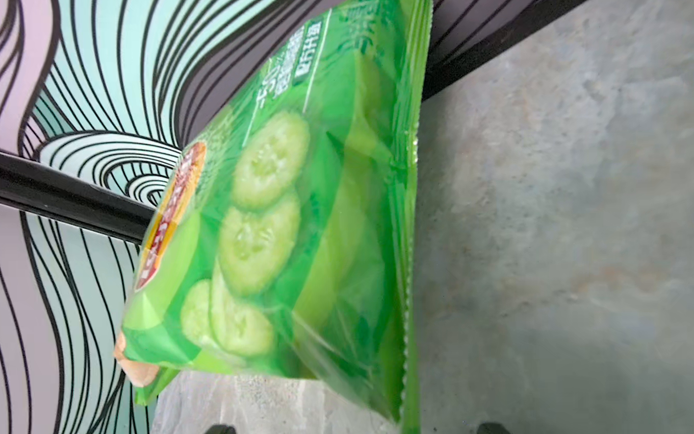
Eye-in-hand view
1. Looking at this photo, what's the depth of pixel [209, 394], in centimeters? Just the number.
22.3
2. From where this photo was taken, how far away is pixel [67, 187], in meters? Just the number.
0.322
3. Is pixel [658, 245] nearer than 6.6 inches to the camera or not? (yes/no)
yes
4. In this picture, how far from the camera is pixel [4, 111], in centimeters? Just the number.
26.3
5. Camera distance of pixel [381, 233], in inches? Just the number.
3.6
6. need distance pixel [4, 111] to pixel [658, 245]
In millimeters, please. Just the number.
381
